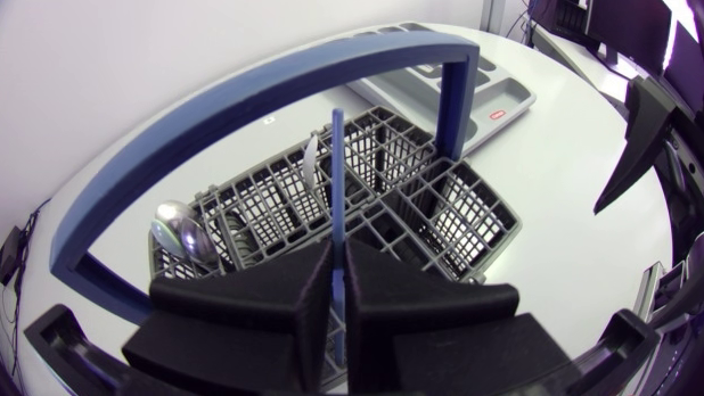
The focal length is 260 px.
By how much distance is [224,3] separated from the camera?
15.71 inches

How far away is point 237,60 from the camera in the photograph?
20.60 inches

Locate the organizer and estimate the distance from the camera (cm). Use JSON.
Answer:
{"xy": [489, 105], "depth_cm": 38.8}

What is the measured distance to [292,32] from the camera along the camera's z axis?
55.1cm

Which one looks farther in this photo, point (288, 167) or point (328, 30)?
point (328, 30)

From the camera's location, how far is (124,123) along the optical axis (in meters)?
0.424

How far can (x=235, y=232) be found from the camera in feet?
0.486

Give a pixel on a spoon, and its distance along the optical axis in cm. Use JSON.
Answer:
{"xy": [173, 224], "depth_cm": 12.4}

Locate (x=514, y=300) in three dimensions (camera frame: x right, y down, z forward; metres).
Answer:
(0.031, 0.020, 0.039)

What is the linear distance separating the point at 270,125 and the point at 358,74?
35.4cm

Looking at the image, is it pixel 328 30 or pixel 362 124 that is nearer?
pixel 362 124

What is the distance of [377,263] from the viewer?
0.243ft

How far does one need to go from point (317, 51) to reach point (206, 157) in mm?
365

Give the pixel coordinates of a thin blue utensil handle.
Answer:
[335,186]

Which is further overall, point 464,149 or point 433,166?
point 464,149

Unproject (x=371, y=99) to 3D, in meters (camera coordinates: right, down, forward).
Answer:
(0.032, -0.154, 0.383)

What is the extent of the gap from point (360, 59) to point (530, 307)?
0.282 m

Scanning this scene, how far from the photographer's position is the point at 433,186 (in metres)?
0.157

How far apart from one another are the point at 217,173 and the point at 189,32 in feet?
1.207

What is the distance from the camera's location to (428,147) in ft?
0.559
